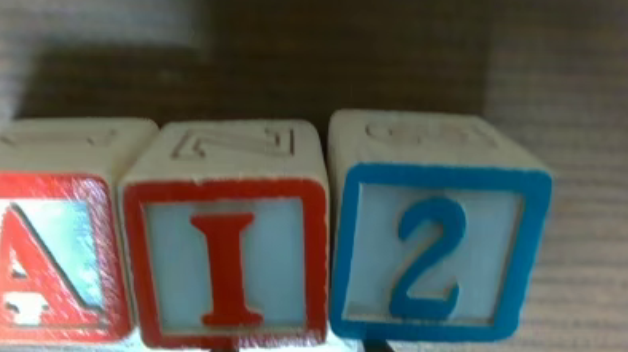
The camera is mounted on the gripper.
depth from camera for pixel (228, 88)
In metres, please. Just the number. 0.096
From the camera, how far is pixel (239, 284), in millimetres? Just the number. 75
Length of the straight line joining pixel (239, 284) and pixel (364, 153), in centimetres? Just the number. 2.6
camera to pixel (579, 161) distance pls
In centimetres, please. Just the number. 10.3
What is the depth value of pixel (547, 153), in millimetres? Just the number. 103
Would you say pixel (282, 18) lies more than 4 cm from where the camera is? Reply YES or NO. YES
